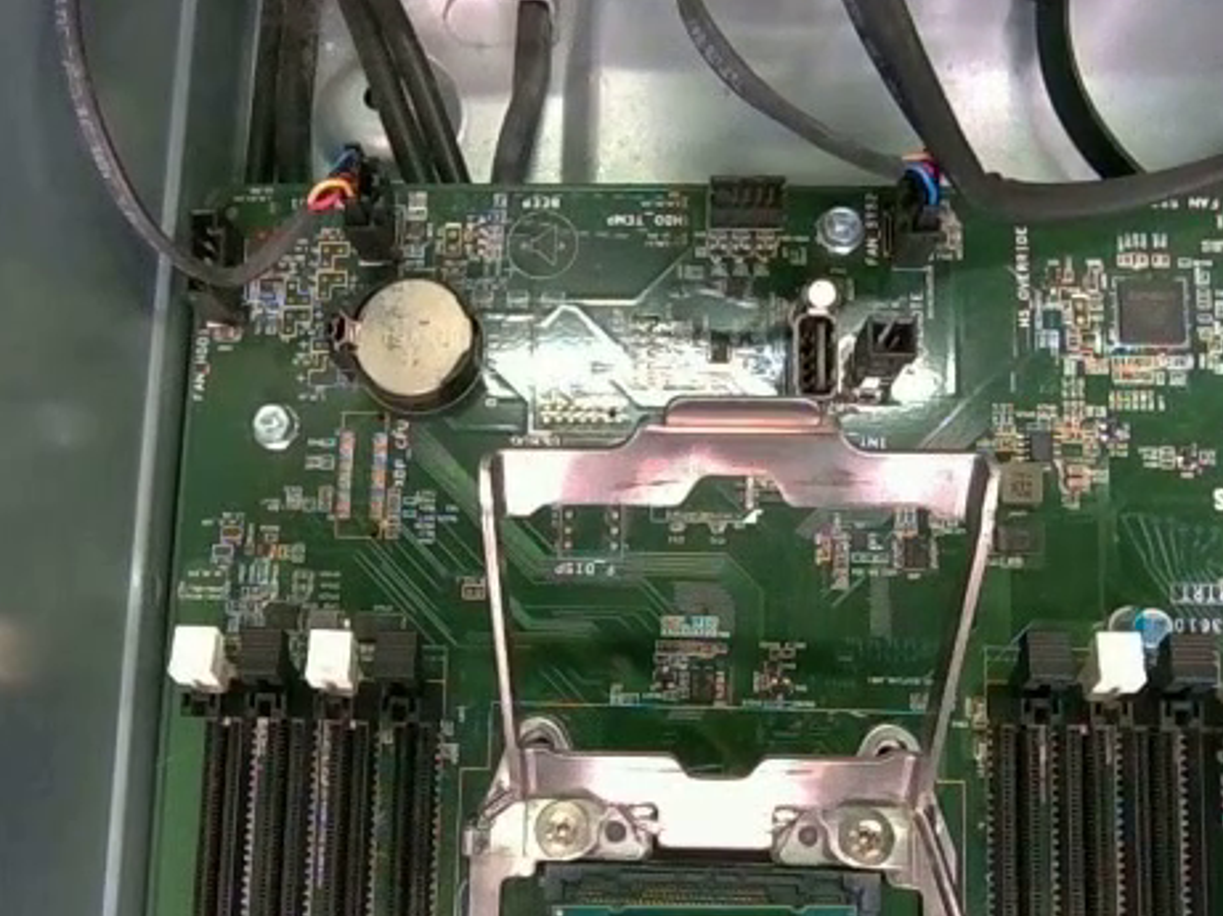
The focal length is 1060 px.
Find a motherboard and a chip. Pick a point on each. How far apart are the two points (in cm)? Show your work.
Motherboard: pixel (1200, 718), depth ~ 15.4 cm
Chip: pixel (1147, 301), depth ~ 17.4 cm
Gap across the image ~ 6.7 cm
Depth gap = 17.4 - 15.4 = 2.0 cm
Total distance = sqrt(gap across the image**2 + depth gap**2) = sqrt(6.7**2 + 2.0**2) = 7.0 cm
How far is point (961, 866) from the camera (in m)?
0.16
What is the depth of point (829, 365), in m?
0.17
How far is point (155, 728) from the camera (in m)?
0.17
